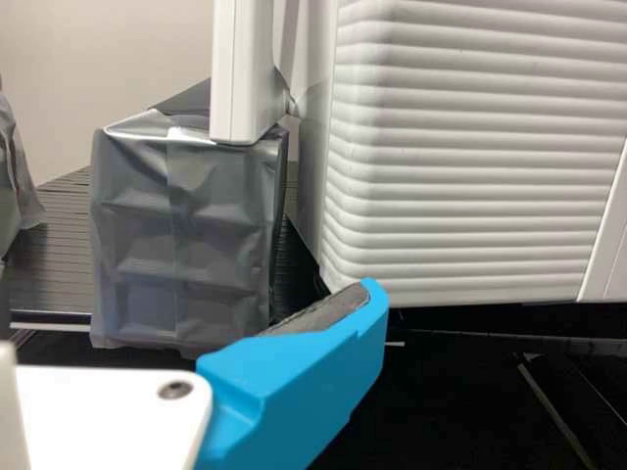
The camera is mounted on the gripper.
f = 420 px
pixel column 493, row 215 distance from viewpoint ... 19 cm
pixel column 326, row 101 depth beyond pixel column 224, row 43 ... 3 cm
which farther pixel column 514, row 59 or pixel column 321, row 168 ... pixel column 321, row 168
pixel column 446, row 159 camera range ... 18 cm
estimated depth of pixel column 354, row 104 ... 18 cm
